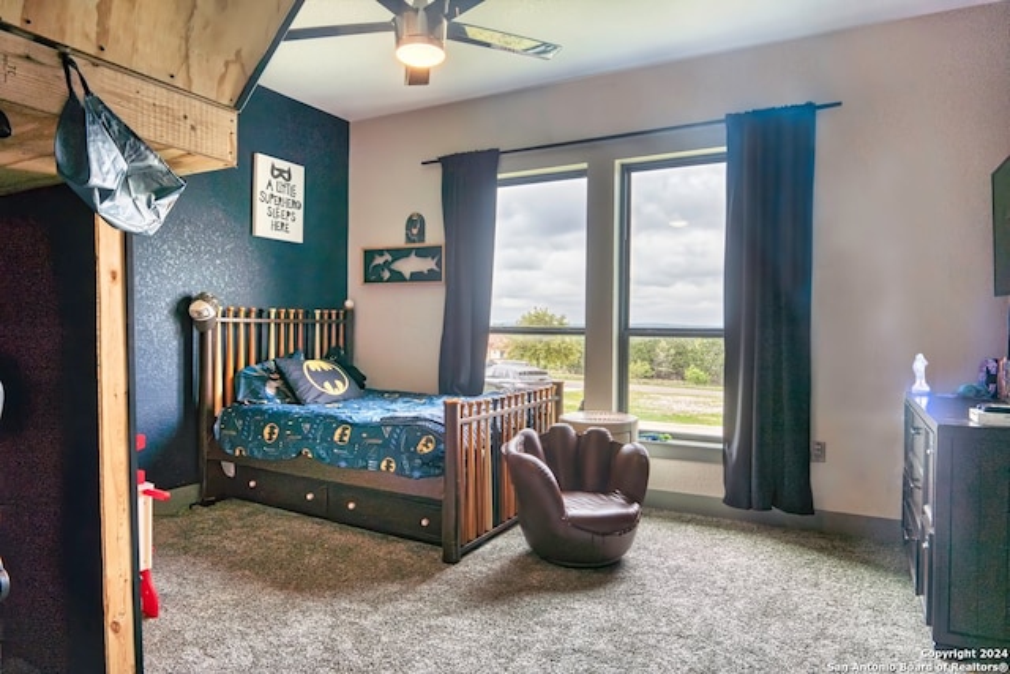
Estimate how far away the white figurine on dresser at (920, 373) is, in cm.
287.4
